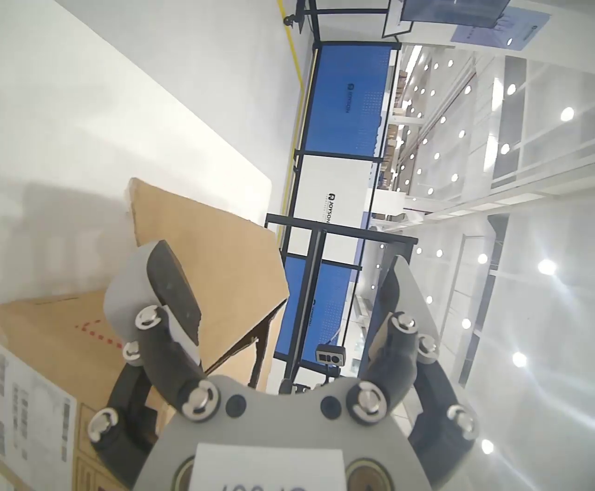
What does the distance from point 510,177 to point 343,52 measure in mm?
3432

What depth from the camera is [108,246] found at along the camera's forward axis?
22.4 centimetres

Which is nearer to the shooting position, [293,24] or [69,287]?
[69,287]

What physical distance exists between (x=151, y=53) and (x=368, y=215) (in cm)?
265.1

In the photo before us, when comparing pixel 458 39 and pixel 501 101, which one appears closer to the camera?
pixel 458 39

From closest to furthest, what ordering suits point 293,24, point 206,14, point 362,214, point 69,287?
point 69,287
point 206,14
point 293,24
point 362,214

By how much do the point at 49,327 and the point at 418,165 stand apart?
645.9 centimetres

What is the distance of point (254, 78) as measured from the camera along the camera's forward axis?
5.543 ft

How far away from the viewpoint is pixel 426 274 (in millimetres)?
5395

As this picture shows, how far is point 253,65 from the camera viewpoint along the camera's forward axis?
1621 mm

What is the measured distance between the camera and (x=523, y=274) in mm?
3526

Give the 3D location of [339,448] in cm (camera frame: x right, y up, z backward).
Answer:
(1.3, -4.7, -5.0)

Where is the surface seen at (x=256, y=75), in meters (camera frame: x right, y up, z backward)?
(-0.221, 1.372, -1.702)

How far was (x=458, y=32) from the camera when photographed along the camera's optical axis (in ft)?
7.147

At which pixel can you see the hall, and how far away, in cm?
(466, 185), 413.1 cm

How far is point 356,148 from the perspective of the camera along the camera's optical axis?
287.1cm

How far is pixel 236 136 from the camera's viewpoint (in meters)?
1.649

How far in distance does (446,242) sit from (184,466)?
6.115 metres
